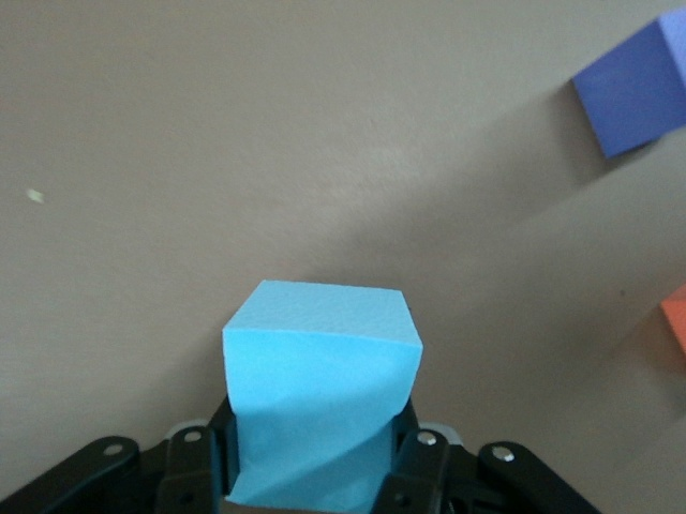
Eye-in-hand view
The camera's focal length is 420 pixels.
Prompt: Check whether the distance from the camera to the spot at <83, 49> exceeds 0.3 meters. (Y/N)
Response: N

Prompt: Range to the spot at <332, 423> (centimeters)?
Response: 12.9 centimeters

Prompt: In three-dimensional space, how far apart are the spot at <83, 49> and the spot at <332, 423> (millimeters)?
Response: 214 millimeters

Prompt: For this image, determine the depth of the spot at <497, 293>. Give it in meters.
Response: 0.247 meters

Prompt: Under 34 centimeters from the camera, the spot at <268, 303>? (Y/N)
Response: Y

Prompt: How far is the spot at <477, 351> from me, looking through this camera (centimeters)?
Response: 23.9 centimeters

